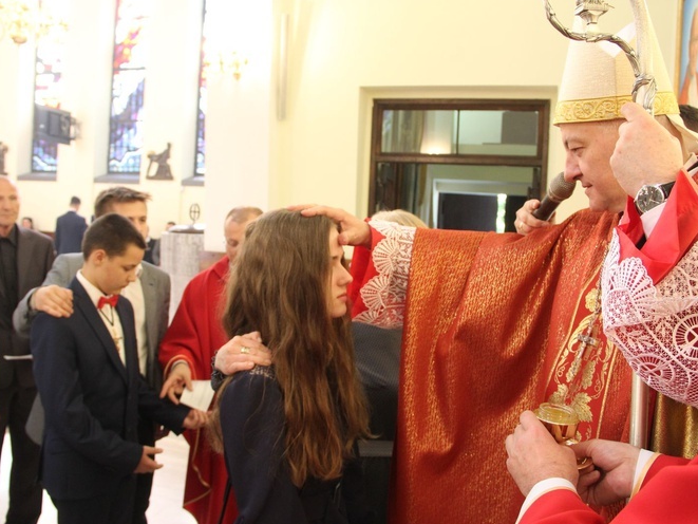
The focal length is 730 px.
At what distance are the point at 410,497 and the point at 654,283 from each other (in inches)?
36.6

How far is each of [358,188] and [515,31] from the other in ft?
5.95

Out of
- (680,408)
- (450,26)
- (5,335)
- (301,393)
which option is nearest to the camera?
(680,408)

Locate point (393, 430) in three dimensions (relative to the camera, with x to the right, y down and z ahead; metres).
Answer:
(0.15, 0.56, 2.41)

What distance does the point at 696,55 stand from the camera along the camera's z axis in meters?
3.53

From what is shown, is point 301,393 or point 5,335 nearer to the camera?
point 301,393

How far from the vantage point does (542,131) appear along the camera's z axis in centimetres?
611

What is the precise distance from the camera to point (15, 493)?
343 cm

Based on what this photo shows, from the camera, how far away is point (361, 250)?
2.02 meters

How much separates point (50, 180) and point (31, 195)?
47 cm

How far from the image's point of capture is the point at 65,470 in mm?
2414

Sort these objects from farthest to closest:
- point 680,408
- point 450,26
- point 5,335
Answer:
1. point 450,26
2. point 5,335
3. point 680,408

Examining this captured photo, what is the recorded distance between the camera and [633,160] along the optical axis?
1137 mm

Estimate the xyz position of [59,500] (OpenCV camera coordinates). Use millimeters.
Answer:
(-961, 791, 2422)

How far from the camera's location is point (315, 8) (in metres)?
6.25

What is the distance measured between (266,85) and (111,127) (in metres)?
8.04

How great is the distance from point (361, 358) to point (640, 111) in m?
1.48

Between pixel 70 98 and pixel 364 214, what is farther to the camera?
pixel 70 98

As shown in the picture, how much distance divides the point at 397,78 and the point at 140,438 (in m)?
4.12

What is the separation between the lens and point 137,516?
2968 millimetres

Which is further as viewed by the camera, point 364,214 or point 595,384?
point 364,214

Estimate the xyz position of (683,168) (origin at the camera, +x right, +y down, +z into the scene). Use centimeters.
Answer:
(51, -14, 110)

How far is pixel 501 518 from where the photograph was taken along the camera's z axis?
167 centimetres
